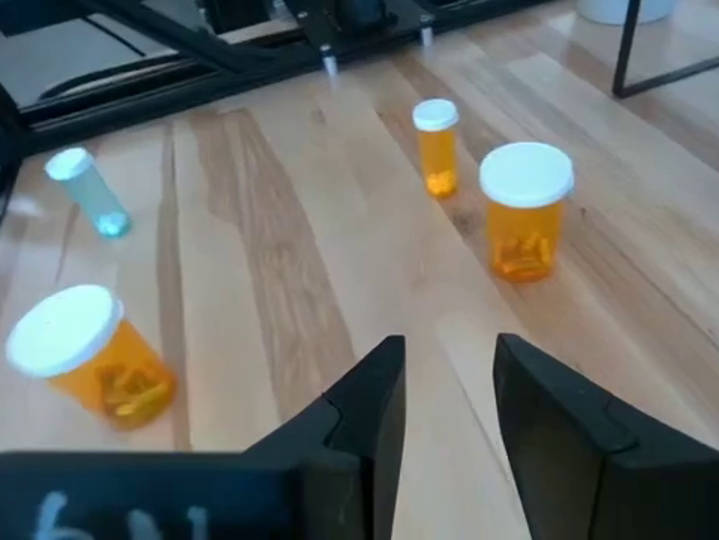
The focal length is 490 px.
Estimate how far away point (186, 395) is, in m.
0.255
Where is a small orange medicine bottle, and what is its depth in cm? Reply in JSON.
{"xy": [525, 170], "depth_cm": 24.1}
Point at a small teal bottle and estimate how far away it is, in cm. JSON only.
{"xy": [72, 167], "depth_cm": 31.4}
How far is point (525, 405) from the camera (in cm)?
8.3
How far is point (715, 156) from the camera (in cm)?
33.0
